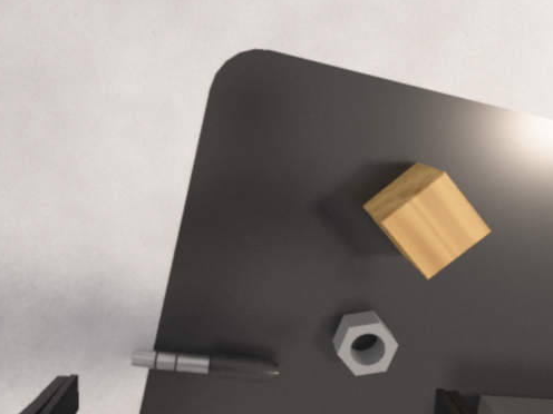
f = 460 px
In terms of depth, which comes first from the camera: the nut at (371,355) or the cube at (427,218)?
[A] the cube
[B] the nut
[A]
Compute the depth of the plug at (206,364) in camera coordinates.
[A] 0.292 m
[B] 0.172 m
[B]
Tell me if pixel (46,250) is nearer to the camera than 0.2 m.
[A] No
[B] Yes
[B]
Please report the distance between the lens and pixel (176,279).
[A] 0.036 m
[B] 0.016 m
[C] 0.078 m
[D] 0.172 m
[D]
